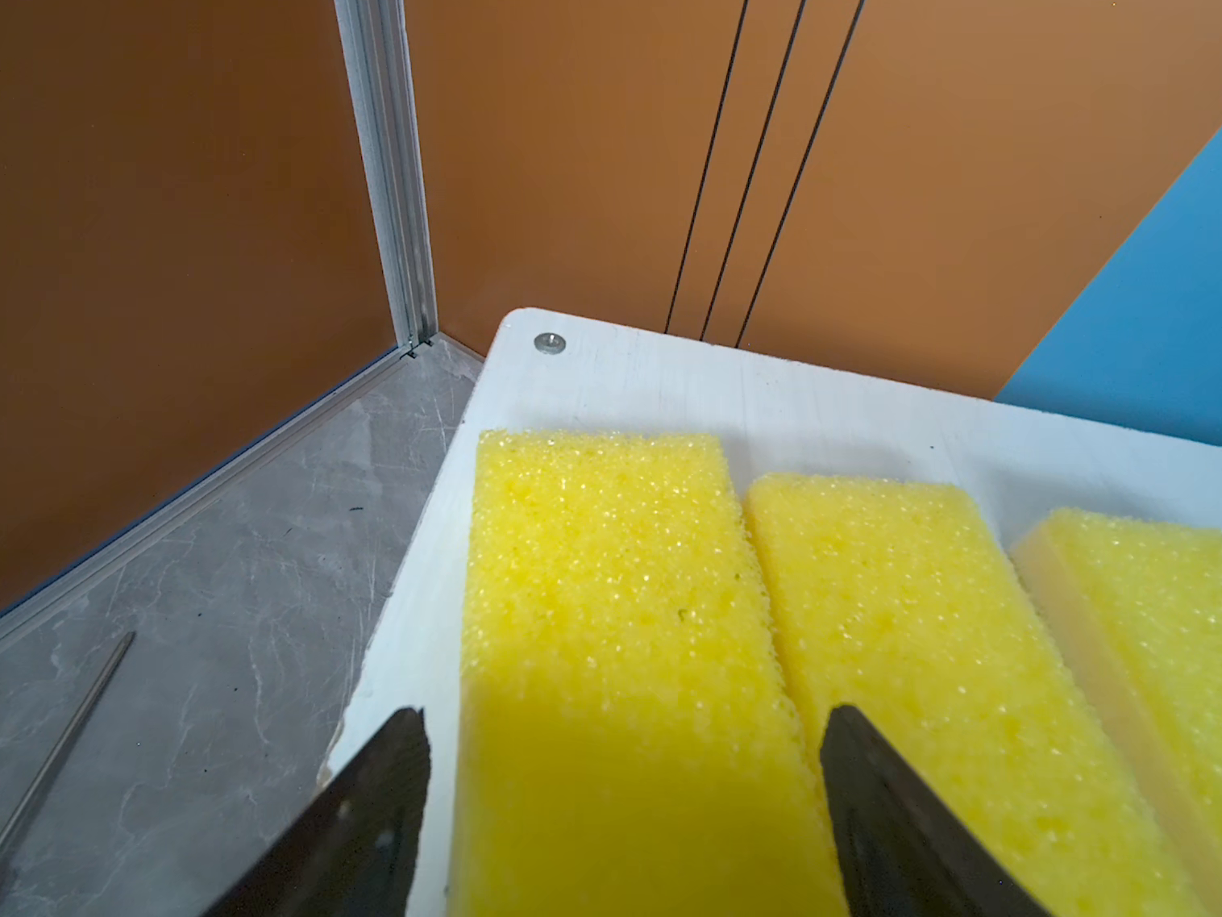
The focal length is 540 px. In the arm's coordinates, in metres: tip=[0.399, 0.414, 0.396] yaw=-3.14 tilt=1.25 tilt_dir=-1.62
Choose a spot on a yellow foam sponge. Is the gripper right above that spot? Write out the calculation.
Yellow foam sponge: at (638, 804)
Where the gripper would land: (634, 752)
Offset right in the image ≈ 0.001 m
Offset up in the image ≈ -0.008 m
Image right, in the arm's axes = (cos(yaw), sin(yaw)) = (cos(-3.14), sin(-3.14)) = (-1.000, -0.002)
Image up, in the arm's axes = (-sin(yaw), cos(yaw)) = (0.002, -1.000)
Move = offset right · image right + offset up · image up = 0.001 · (-1.000, -0.002) + (-0.008) · (0.002, -1.000) = (-0.001, 0.008) m
New position = tip + move = (0.399, 0.414) + (-0.001, 0.008) = (0.398, 0.422) m
Distance to move = √((-0.001)² + 0.008²) = 0.008 m
Lined up (within 0.02 m)? 0.008 < 0.02, so yes
